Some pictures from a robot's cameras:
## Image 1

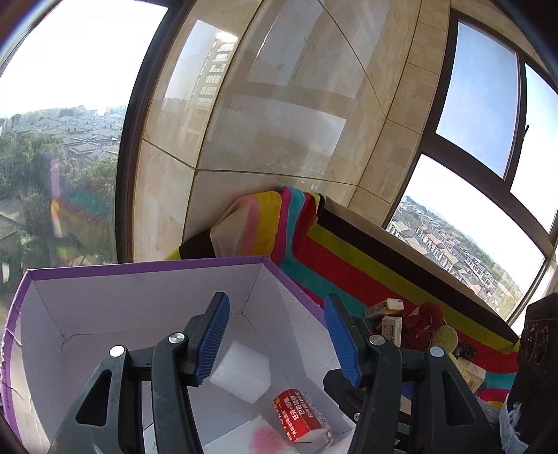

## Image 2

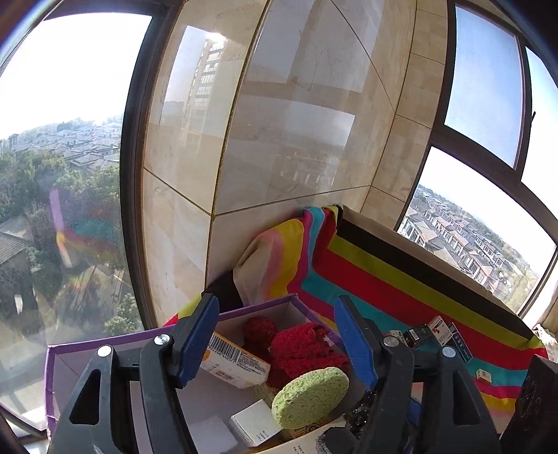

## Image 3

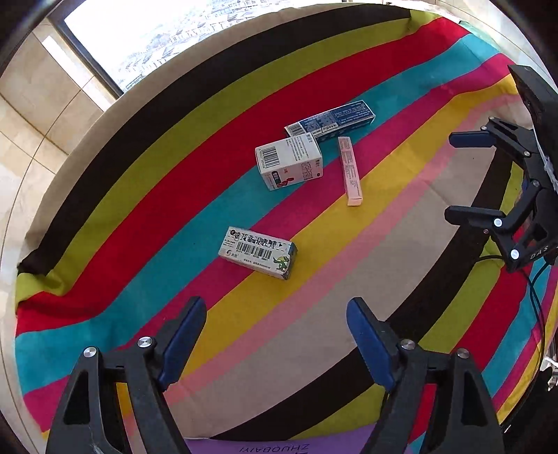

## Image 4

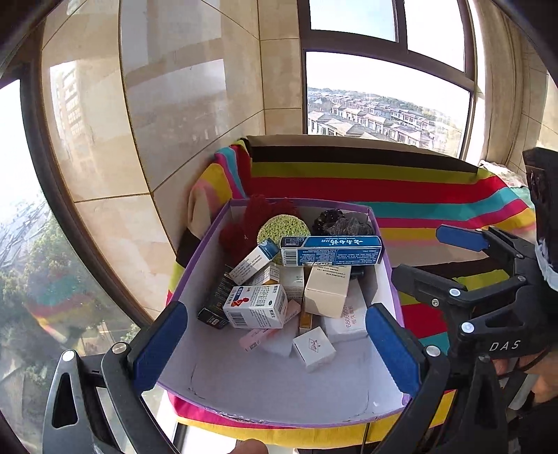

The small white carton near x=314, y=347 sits 218 millimeters from the camera.
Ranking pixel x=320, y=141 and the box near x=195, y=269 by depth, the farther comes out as pixel x=320, y=141.
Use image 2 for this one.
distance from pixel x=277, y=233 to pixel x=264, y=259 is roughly 36 millimeters
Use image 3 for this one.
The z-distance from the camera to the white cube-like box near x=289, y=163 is 210 millimeters.
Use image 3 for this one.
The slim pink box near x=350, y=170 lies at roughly 220 millimeters from the camera.
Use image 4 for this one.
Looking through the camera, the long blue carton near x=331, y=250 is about 243 millimeters away.
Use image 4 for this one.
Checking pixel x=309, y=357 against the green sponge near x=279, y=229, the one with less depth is pixel x=309, y=357.
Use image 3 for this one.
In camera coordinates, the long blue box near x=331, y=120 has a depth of 238 millimeters.
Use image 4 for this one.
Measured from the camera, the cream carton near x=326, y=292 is 231 millimeters away.
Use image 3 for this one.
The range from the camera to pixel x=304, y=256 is 213 millimeters.
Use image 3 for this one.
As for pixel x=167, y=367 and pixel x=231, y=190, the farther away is pixel x=231, y=190.
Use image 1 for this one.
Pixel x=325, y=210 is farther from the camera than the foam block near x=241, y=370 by 279 millimeters.
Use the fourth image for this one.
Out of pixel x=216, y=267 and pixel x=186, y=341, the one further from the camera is pixel x=216, y=267.
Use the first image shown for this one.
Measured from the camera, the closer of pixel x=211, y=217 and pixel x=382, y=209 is pixel x=211, y=217.
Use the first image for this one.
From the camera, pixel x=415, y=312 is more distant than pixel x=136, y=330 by 184 millimeters.
